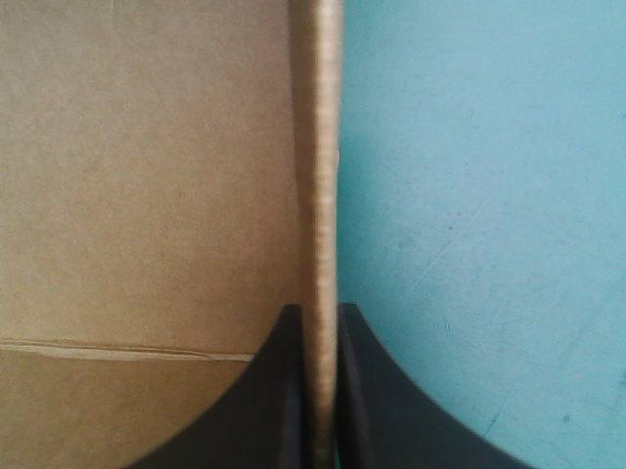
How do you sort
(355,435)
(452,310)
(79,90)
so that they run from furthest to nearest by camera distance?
(452,310) > (79,90) > (355,435)

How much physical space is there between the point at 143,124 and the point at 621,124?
260 mm

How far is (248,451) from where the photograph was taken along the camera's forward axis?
0.204 ft

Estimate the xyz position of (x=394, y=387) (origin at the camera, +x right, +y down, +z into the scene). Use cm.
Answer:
(1.4, 3.0, 8.1)

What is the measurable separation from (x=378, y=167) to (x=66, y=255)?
0.577ft

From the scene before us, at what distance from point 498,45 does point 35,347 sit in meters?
0.289

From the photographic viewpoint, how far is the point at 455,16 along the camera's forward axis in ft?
0.982

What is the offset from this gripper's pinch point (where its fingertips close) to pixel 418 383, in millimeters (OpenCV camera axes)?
(58, 64, 150)

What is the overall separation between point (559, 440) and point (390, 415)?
0.241 m

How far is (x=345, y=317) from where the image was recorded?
11.1 cm

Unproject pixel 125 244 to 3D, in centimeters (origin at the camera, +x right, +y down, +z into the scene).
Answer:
(-7.1, 1.3, 18.6)

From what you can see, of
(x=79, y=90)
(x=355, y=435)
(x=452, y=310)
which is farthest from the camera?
(x=452, y=310)

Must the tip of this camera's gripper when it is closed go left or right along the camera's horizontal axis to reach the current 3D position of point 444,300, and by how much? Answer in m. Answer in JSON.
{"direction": "right", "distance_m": 0.074}

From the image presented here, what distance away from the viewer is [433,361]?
0.273 m

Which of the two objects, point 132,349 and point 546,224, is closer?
point 132,349

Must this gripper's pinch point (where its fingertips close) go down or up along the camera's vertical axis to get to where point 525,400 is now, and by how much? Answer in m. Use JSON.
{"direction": "down", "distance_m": 0.070}

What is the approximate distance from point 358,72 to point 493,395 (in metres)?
0.203

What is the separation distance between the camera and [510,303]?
10.72 inches

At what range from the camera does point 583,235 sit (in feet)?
0.895

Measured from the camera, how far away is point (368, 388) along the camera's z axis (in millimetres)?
81

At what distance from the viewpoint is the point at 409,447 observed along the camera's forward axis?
6.3cm

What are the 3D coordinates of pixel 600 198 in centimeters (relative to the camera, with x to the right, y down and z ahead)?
(16.2, -0.7, 27.5)

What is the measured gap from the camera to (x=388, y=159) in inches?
11.50

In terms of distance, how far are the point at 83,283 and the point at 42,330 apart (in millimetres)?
27

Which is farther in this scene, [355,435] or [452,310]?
[452,310]

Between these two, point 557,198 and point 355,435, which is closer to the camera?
point 355,435

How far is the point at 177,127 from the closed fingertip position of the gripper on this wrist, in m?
0.097
